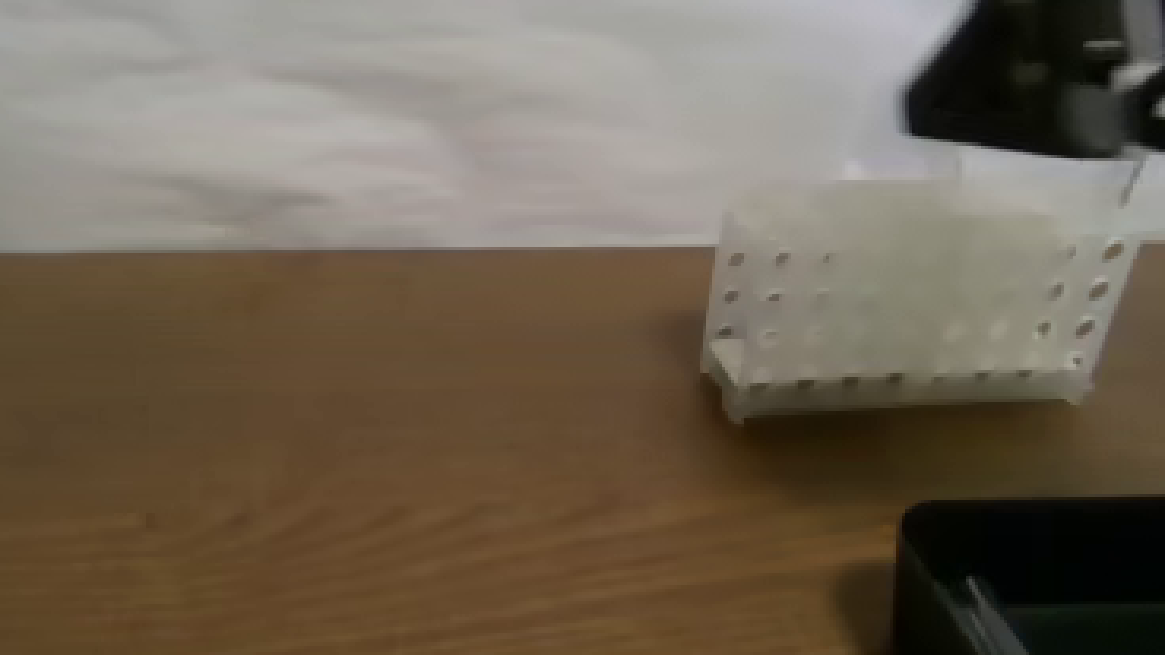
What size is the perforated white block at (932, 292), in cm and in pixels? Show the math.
Real size ~ 17.9 cm
Edges: (710, 305), (1120, 282)
Apparent size = sqrt((1120 - 710)**2 + (305 - 282)**2) = 411 px
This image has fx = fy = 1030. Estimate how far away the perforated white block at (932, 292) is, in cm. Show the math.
Distance from the camera = focal length * real size / apparent size = 1030 * 17.9 / 411 = 44.9 cm
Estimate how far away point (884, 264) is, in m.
0.441
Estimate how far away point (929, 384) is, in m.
0.474
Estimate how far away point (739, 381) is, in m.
0.466
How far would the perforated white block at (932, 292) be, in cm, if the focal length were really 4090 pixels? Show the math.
Distance from the camera = focal length * real size / apparent size = 4090 * 17.9 / 411 = 178.1 cm
